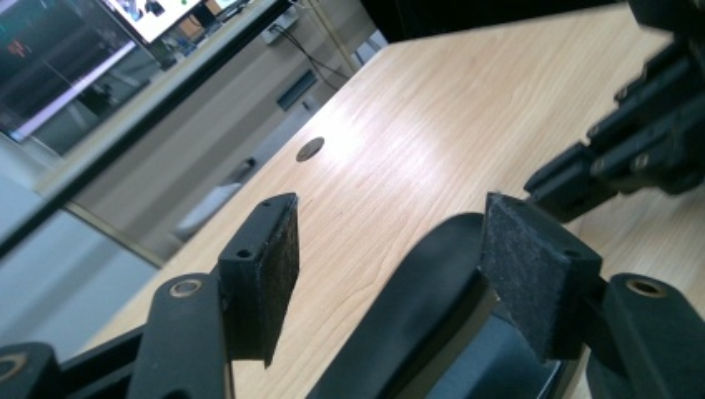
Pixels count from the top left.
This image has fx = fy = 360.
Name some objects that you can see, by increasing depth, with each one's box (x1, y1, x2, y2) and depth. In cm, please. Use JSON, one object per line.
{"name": "black plastic object", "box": [128, 274, 233, 397], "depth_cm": 6.3}
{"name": "black plastic object", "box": [525, 38, 705, 223], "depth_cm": 14.8}
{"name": "computer monitor", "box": [0, 0, 136, 141], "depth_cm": 145.0}

